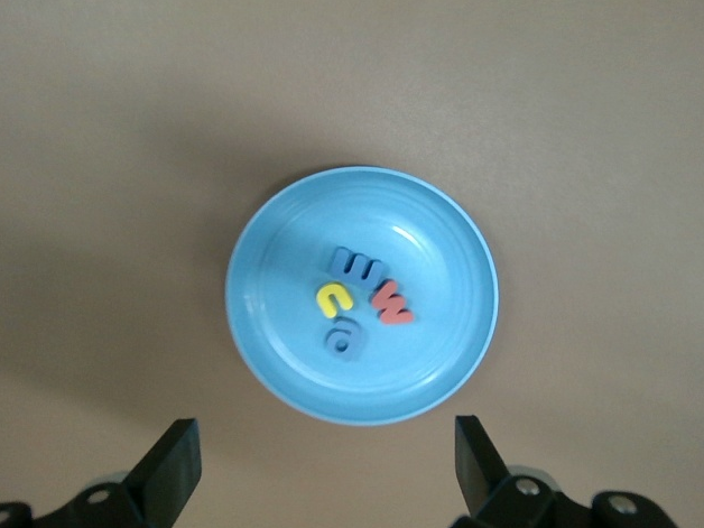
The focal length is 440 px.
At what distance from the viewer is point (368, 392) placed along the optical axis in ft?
1.123

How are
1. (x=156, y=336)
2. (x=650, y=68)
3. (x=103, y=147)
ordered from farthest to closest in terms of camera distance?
(x=156, y=336), (x=103, y=147), (x=650, y=68)

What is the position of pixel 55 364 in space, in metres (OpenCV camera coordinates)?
(-0.250, 0.085, 0.365)

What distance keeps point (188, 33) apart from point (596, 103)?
0.931ft

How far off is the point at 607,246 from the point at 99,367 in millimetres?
415

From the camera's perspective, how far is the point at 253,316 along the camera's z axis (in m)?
0.331

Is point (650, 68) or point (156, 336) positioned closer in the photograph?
point (650, 68)

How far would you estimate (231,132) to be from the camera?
0.311m

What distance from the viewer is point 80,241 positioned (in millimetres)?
337

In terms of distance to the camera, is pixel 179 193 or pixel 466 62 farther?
pixel 179 193

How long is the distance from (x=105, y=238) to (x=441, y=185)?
258 mm

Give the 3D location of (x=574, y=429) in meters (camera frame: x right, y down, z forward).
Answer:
(0.184, 0.137, 0.354)

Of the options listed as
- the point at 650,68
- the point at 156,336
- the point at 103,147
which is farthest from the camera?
the point at 156,336

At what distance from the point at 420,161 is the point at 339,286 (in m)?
0.108

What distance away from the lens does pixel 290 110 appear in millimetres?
305

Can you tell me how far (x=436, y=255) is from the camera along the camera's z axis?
1.045 feet

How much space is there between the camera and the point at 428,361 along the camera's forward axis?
1.100 ft

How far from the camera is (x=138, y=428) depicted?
1.234 ft

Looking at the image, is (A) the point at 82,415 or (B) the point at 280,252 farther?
(A) the point at 82,415

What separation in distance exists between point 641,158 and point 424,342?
8.00 inches

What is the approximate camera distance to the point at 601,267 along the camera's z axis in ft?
1.050

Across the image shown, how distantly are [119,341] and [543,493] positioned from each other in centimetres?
34.8

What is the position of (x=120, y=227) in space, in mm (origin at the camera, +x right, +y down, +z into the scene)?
(-177, -28, 332)
